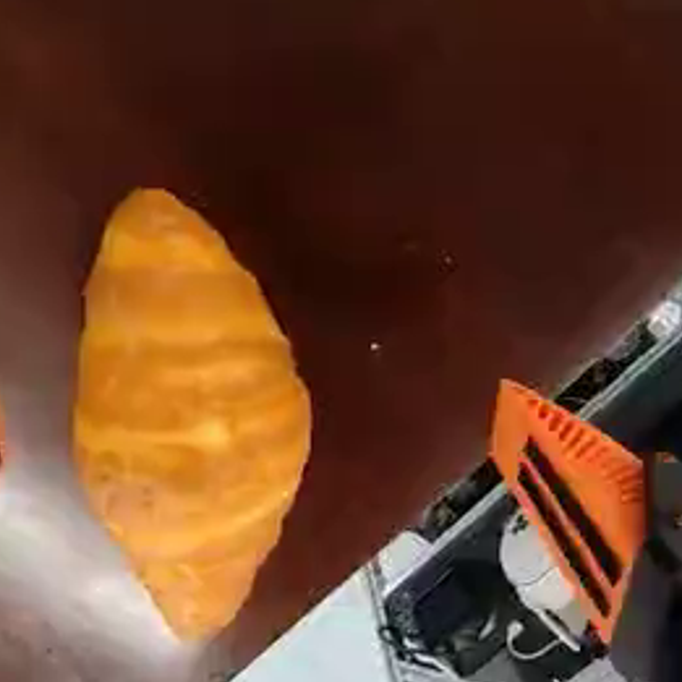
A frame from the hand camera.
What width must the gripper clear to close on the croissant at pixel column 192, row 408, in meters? Around 0.065 m
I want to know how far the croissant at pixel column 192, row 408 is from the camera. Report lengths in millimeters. Around 163 mm
